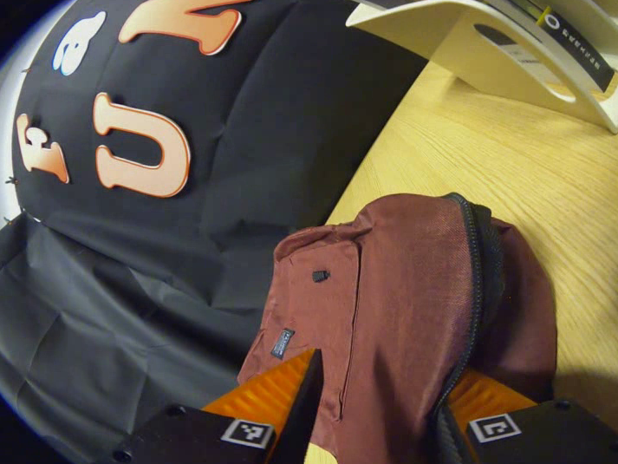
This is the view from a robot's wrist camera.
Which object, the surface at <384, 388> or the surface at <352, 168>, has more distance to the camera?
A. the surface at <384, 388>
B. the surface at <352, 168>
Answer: B. the surface at <352, 168>
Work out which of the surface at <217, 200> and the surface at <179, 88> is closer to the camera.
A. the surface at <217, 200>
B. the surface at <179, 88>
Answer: B. the surface at <179, 88>
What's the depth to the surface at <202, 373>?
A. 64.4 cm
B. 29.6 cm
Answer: A. 64.4 cm
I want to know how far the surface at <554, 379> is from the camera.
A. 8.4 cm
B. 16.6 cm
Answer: A. 8.4 cm
